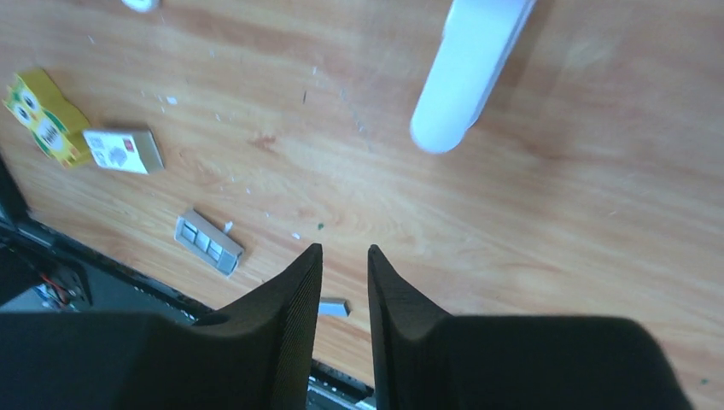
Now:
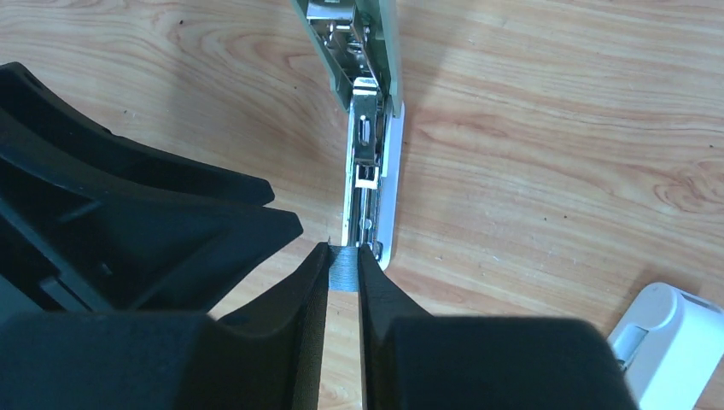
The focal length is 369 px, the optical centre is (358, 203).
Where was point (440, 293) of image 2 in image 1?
[262, 41]
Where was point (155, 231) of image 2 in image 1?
out of view
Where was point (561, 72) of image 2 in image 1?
out of view
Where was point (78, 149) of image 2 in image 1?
out of view
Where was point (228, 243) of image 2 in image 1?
out of view
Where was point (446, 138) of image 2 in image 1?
out of view
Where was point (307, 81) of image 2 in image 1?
out of view
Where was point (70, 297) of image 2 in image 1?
out of view
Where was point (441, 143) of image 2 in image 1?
out of view
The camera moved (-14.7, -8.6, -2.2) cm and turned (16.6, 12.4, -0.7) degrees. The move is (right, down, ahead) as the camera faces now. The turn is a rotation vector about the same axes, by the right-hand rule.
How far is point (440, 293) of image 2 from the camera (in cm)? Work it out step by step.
Match in image 1: (262, 41)
Lens distortion: small
Without the rotation = (262, 41) rotated by (-16.6, -12.4, 0.7) degrees = (183, 148)
Disparity in x = 183 - 440 = -257 px
Pixels from centre = 183 - 358 = -175 px
Depth = (focal length * move right - pixels from centre * move ahead) / disparity = (369 * (-14.7) - (-175) * (-2.2)) / (-257) = (-5424.3 - 385) / (-257) = -5809.3 / (-257) = 22.6 cm
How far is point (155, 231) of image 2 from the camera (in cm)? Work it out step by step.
Match in image 1: out of view, so can't triangulate
Depth by eye ≈ 13.8 cm
